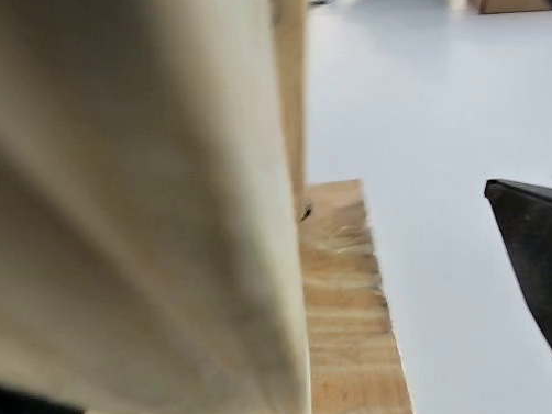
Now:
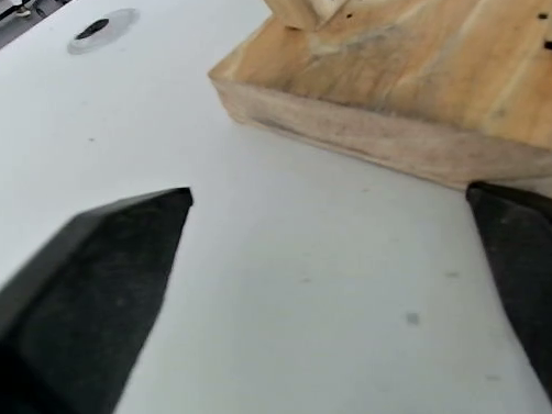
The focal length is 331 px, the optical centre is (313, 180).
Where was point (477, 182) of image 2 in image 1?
on the gripper
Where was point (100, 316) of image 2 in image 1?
on the gripper
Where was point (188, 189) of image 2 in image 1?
moved
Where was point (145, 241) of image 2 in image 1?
on the gripper
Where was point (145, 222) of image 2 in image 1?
on the gripper
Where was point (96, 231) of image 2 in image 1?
on the gripper
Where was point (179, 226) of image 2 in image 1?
on the gripper
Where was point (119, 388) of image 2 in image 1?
on the gripper
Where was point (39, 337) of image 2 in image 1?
on the gripper
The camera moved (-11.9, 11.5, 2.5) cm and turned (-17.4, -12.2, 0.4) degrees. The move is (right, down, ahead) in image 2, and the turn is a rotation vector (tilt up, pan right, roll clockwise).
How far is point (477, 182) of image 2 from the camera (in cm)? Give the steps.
In image 1: it moves with the camera, so can't triangulate
Depth by eye ~ 9.4 cm
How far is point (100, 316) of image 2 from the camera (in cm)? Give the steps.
In image 1: it moves with the camera, so can't triangulate
Depth by eye ~ 6.1 cm
